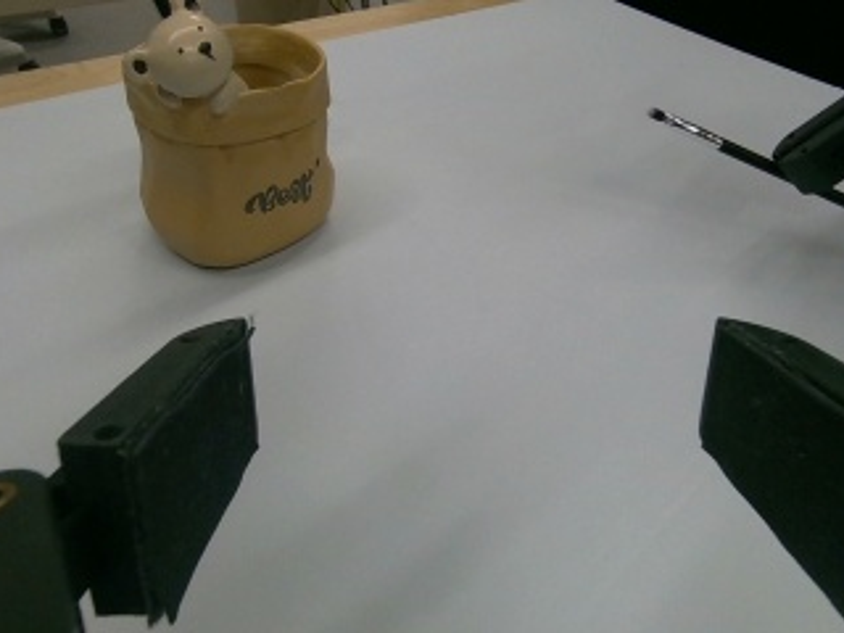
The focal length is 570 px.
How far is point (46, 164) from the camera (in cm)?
29.6
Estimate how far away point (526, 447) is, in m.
0.20
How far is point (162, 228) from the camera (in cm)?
24.1
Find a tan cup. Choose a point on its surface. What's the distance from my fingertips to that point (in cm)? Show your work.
Where the fingertips would meet: at (468, 353), depth ≈ 11.4 cm
Tan cup: at (236, 170), depth ≈ 22.1 cm
Forward = object depth - fingertip depth = 22.1 - 11.4 = 10.7 cm
Right of the fingertips ≈ -8.1 cm
Down from the fingertips ≈ -6.4 cm
Straight-line distance = sqrt(forward^2 + right^2 + down^2) = sqrt(10.7^2 + (-8.1)^2 + (-6.4)^2) = 14.9 cm
